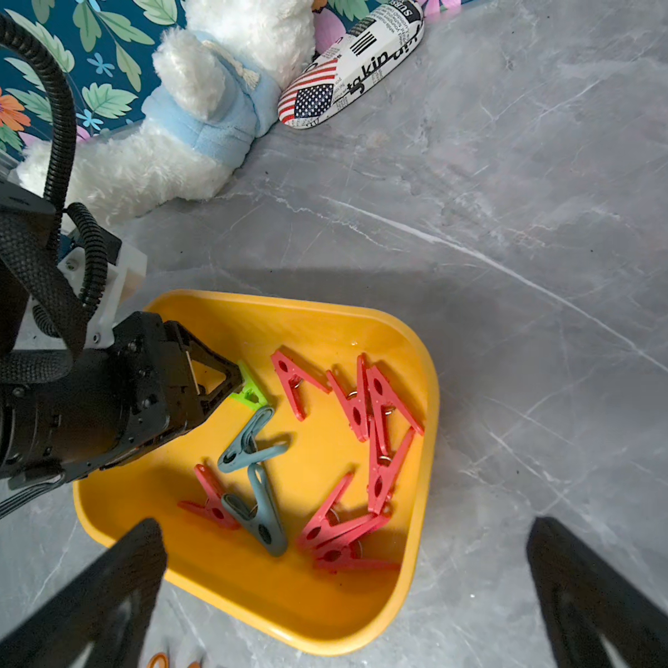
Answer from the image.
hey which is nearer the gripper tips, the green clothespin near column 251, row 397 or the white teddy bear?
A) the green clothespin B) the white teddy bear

A)

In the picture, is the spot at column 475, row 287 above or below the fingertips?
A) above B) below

A)

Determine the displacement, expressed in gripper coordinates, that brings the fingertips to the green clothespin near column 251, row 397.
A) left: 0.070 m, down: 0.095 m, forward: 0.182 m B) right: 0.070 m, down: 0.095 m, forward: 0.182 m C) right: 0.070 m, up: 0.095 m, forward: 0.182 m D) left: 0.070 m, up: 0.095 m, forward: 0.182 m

A)

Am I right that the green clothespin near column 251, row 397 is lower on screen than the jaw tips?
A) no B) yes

A)

